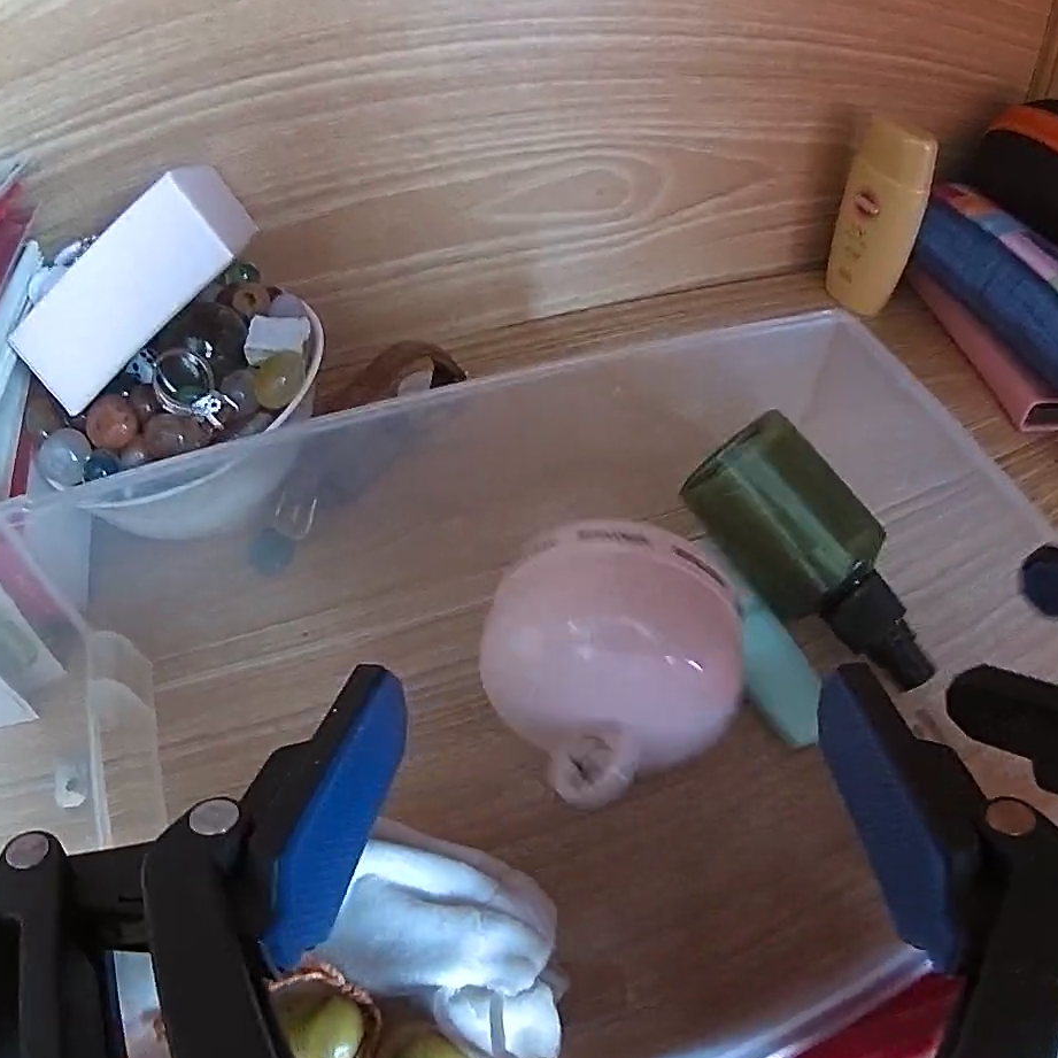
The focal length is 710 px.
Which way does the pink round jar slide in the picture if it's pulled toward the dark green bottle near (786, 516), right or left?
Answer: Right
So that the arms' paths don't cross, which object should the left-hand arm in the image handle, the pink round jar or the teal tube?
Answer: The pink round jar
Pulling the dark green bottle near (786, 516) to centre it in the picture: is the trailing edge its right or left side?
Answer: Right
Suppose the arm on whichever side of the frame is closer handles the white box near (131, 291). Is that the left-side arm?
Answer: Yes
